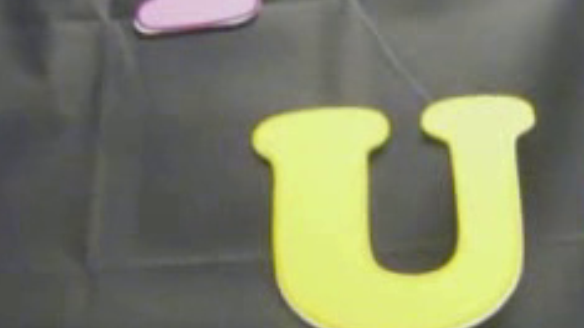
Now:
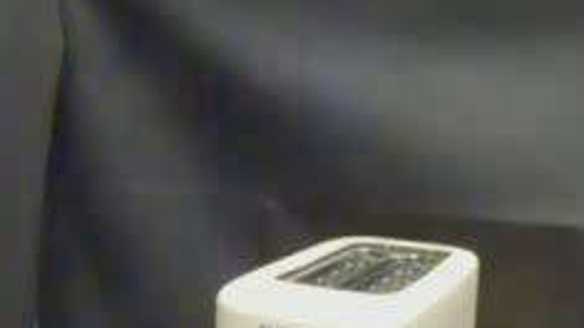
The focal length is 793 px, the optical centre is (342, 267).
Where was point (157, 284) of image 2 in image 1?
out of view
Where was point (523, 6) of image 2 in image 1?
out of view
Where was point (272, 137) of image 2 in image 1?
out of view
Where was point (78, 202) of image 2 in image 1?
out of view
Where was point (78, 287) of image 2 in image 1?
out of view
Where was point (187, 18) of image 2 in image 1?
out of view
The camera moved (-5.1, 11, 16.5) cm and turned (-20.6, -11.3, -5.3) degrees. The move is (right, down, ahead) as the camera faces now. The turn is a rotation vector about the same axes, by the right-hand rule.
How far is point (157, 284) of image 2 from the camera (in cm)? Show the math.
In image 1: out of view, so can't triangulate
Depth ≈ 92.1 cm
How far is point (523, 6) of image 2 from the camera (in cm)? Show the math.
In image 1: out of view, so can't triangulate
Depth ≈ 73.0 cm
